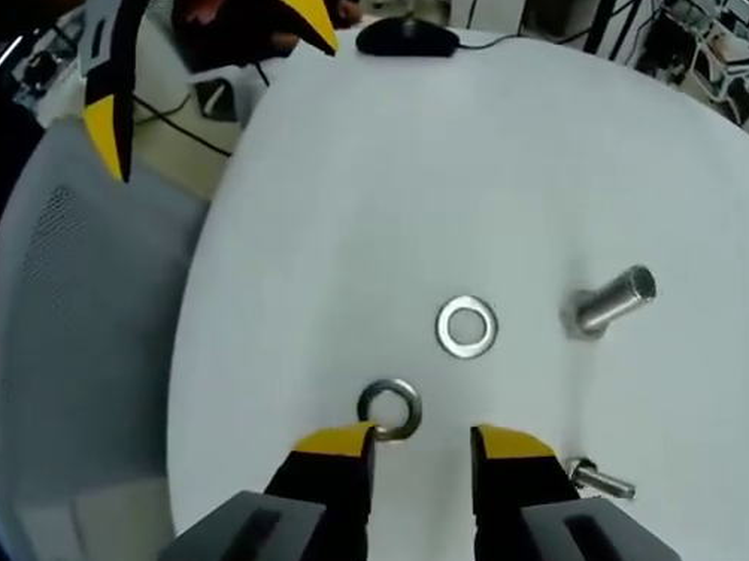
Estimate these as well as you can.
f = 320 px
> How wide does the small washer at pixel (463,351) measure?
3.4 cm.
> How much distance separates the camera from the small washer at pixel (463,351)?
16.9 cm.
